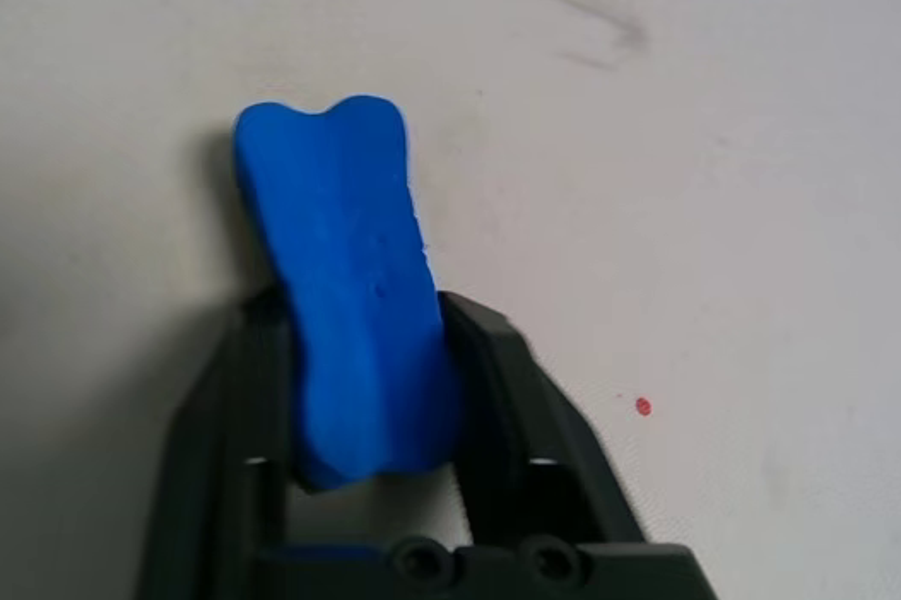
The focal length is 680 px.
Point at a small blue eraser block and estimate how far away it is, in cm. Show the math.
Position in the image: (322, 176)
Endpoints: (314, 116), (387, 470)
Apparent size = sqrt((387 - 314)^2 + (470 - 116)^2) = 361 px
Real size: about 6.8 cm
Distance from the camera = focal length * real size / apparent size = 680 * 6.8 / 361 = 12.8 cm
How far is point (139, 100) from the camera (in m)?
0.161
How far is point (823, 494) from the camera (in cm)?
15.2
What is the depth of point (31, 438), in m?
0.136
